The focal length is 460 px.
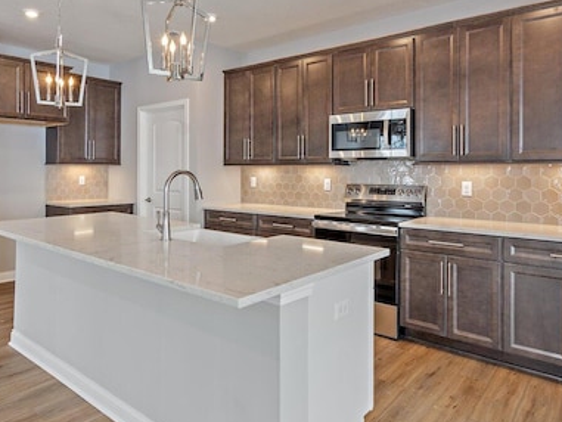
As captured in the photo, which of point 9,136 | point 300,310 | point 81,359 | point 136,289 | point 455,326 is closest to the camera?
point 300,310

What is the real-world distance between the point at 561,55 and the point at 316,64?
1.97 metres

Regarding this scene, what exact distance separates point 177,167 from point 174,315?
342 cm

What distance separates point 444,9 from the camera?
387 cm

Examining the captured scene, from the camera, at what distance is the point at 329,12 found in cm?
402

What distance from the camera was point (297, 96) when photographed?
14.7ft

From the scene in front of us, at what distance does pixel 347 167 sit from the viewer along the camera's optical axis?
4.53 metres

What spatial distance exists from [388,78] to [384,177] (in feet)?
2.99

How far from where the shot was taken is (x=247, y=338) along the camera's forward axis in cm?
182

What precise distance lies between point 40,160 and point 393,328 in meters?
4.38

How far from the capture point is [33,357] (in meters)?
3.10

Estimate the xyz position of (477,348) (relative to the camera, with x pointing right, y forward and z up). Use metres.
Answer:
(1.34, 3.35, -0.94)

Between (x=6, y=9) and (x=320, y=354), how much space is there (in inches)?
154

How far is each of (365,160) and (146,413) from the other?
9.31 feet

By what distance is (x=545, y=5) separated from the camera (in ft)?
10.2

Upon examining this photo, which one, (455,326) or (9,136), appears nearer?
(455,326)

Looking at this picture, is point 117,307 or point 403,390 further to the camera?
point 403,390

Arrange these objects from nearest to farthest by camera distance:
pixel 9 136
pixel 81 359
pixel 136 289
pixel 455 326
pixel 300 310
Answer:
pixel 300 310
pixel 136 289
pixel 81 359
pixel 455 326
pixel 9 136

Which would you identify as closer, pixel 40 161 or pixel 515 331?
pixel 515 331

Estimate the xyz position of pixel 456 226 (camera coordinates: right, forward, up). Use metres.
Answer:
(1.23, 3.36, -0.10)

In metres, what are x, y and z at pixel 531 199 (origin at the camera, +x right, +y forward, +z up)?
(1.84, 3.55, 0.09)

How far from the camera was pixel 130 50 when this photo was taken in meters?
5.20

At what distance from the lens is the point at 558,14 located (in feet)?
10.1
